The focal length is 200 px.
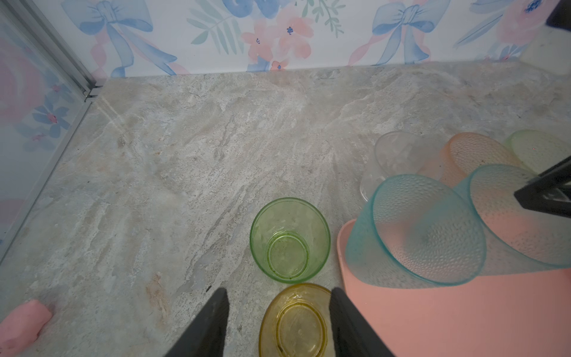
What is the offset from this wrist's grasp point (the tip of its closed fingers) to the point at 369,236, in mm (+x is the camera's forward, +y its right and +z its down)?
(57, 68, -13)

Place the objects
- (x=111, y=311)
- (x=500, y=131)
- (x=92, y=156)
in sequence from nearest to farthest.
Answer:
(x=111, y=311)
(x=92, y=156)
(x=500, y=131)

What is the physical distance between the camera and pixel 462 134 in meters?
0.242

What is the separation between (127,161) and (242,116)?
200mm

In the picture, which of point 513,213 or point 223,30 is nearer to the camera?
point 513,213

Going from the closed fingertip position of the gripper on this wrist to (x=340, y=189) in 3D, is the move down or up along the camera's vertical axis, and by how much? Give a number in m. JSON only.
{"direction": "up", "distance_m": 0.042}

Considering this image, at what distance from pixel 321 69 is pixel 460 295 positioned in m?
0.436

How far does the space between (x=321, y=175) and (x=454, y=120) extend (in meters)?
0.277

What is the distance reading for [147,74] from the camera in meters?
0.453

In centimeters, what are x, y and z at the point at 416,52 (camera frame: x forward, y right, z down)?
(46.0, 31.0, -27.9)

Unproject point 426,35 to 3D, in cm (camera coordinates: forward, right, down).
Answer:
(43.3, 31.4, -29.8)

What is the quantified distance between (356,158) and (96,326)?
385mm

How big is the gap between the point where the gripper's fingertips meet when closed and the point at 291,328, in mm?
153

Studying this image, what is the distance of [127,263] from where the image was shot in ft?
0.811

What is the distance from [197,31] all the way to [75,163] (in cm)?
30.6

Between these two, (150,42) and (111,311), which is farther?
(150,42)

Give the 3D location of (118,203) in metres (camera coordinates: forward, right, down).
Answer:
(0.286, -0.233, 0.027)

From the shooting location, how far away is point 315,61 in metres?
0.456

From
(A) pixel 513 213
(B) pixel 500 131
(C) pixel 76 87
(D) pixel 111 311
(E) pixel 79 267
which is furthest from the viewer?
(C) pixel 76 87

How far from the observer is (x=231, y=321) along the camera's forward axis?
21.8cm

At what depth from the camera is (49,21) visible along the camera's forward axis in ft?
1.200

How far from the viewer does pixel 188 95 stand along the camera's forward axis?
397 mm

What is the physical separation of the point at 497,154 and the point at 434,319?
192mm

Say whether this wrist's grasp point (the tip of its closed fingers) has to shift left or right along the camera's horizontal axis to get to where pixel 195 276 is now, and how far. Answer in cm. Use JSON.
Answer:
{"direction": "left", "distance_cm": 10.2}

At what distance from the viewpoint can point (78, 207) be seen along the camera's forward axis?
0.283 m

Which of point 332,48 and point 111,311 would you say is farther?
point 332,48

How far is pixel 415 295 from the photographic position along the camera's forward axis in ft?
0.741
